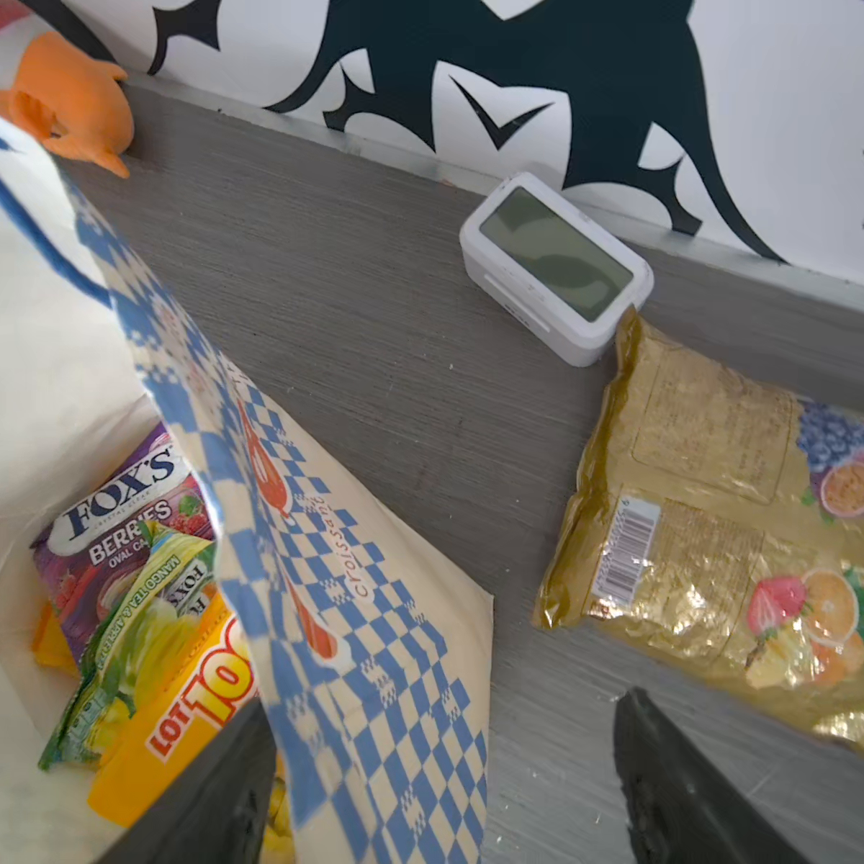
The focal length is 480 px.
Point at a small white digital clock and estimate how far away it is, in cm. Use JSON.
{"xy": [559, 271], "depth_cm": 34.4}
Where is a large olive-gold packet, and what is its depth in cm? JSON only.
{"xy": [794, 544], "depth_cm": 27.3}
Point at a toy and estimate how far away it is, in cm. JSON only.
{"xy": [21, 70], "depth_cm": 41.8}
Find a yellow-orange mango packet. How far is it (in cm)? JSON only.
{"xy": [170, 730], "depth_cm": 20.2}
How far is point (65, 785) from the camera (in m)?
0.250
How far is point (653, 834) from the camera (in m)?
0.077
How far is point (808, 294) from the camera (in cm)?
37.6
